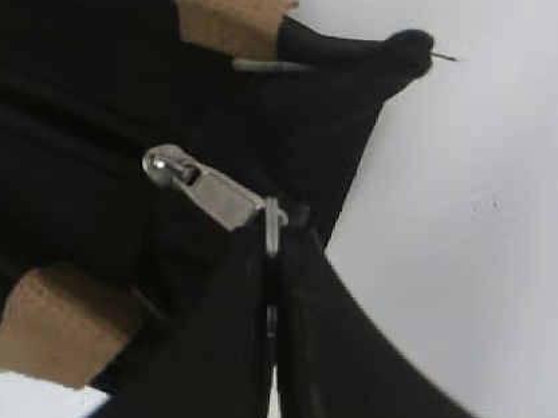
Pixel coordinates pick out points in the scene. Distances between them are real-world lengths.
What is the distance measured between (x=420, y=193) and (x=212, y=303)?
248 millimetres

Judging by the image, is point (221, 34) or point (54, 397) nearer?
point (221, 34)

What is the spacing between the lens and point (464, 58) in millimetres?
322

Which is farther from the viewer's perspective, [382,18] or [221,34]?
[382,18]

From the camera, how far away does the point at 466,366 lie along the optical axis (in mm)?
332

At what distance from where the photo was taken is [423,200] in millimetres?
326

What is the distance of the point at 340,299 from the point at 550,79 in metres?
0.272

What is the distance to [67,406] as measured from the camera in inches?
13.13

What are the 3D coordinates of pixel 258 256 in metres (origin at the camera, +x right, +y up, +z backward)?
(-0.003, -0.007, -0.105)

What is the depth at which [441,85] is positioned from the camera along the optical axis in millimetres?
323

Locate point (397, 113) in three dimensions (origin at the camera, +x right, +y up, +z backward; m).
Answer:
(0.059, 0.048, -0.323)

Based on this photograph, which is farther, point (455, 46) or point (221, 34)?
point (455, 46)

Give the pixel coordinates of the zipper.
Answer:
(208, 189)

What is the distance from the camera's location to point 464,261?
12.92 inches

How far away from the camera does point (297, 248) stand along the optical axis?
10.8 centimetres

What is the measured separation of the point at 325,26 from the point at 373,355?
264 millimetres

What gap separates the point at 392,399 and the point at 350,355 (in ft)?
0.033

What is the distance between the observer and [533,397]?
1.090 ft
